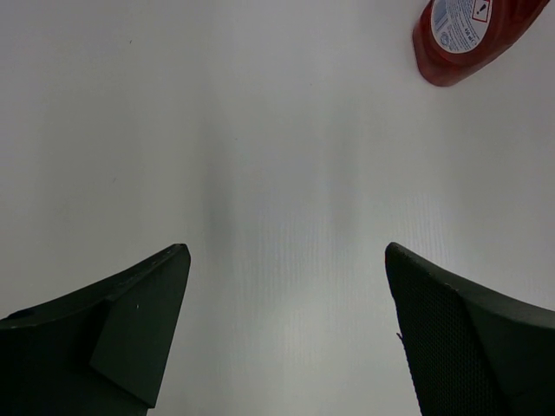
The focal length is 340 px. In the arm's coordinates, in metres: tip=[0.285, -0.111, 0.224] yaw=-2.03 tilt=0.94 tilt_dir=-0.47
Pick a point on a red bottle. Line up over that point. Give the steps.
Red bottle: pixel (460, 35)
Going straight down, the gripper lands at: (283, 241)
Error right in the picture ≈ 0.149 m
Error up in the picture ≈ 0.175 m
Picture right, in the arm's axes = (cos(yaw), sin(yaw)) = (cos(-2.03), sin(-2.03)) = (-0.443, -0.896)
Picture up, in the arm's axes = (-sin(yaw), cos(yaw)) = (0.896, -0.443)
Move = error right * picture right + error up * picture up = 0.149 * (-0.443, -0.896) + 0.175 * (0.896, -0.443) = (0.091, -0.211) m
Goal = tip + move = (0.285, -0.111) + (0.091, -0.211) = (0.376, -0.322) m
Length of the move = sqrt(0.091^2 + (-0.211)^2) = 0.230 m
Lined up before the move (within 0.02 m)? 0.230 >= 0.02, so no
